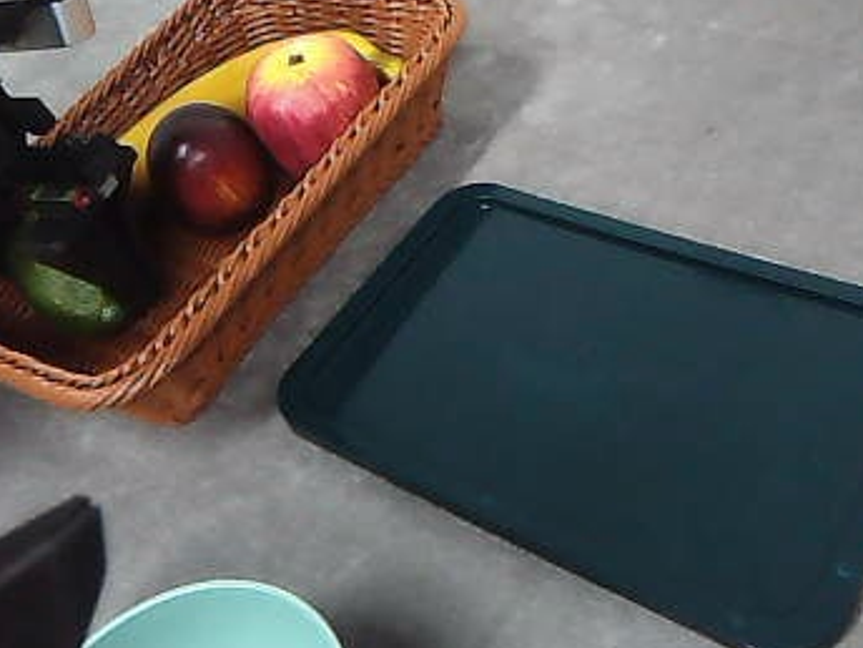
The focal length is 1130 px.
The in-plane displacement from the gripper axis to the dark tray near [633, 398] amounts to 2 inches right and 6 inches down.
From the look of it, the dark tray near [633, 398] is 19 inches from the camera.
